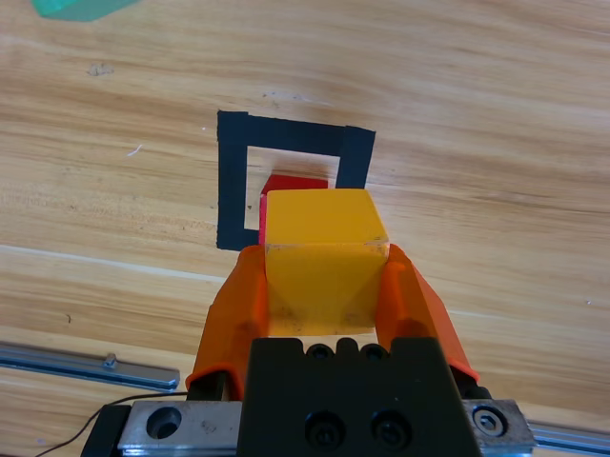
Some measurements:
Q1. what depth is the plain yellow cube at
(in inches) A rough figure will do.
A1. The camera is 5 in from the plain yellow cube.

